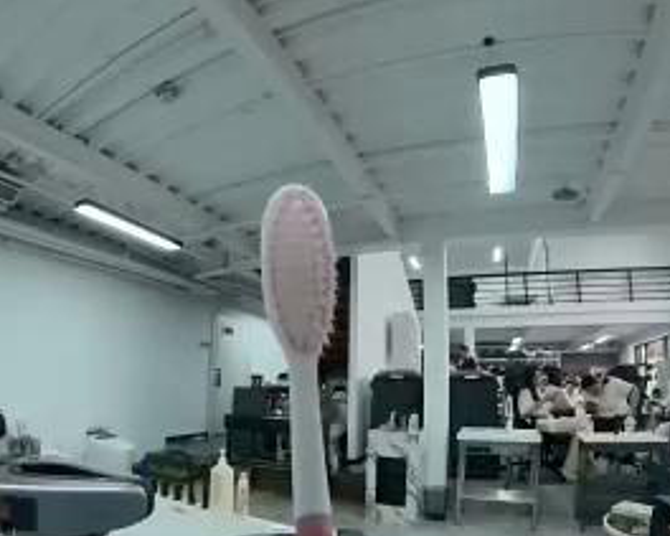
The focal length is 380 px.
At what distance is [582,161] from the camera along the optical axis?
108.86 inches

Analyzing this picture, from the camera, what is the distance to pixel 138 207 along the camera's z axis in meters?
3.61

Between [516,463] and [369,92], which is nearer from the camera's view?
[369,92]

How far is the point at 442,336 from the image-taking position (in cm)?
351.3

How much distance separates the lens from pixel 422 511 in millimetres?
2852

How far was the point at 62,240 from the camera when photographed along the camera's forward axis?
12.146 feet

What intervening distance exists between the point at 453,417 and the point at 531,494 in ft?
3.40

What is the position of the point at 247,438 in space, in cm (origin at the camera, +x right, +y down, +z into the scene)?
(-100.9, 191.8, 401.0)

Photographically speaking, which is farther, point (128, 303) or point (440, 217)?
point (128, 303)

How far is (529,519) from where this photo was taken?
2.69 m

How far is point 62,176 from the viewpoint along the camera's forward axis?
116.25 inches

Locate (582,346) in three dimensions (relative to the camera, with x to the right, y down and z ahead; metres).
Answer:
(4.107, 1.148, 5.660)

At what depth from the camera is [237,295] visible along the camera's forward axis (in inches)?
215.44

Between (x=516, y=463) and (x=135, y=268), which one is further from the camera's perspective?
(x=135, y=268)

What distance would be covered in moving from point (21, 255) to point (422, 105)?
408.8cm

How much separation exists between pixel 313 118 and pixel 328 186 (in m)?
1.12

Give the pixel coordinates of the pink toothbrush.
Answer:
(303,402)

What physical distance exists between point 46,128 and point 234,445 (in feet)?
11.84
